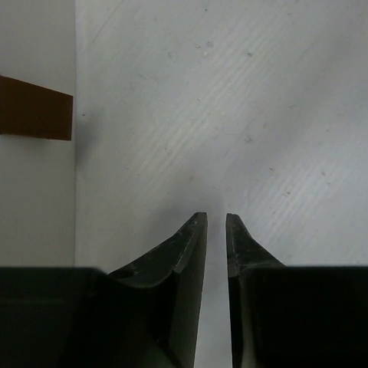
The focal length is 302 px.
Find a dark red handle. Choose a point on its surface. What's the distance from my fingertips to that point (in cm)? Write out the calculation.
Where the fingertips would meet: at (215, 220), depth ≈ 14.9 cm
Dark red handle: at (34, 108), depth ≈ 11.5 cm
Forward = object depth − fingertip depth = 11.5 − 14.9 = -3.4 cm
Right of the fingertips ≈ -6.9 cm
Down from the fingertips ≈ -4.7 cm
Straight-line distance = √(forward² + right² + down²) = √((-3.4)² + (-6.9)² + (-4.7)²) = 9.0 cm
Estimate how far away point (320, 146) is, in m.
0.17
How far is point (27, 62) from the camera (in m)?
0.12
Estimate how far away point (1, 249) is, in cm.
10.6
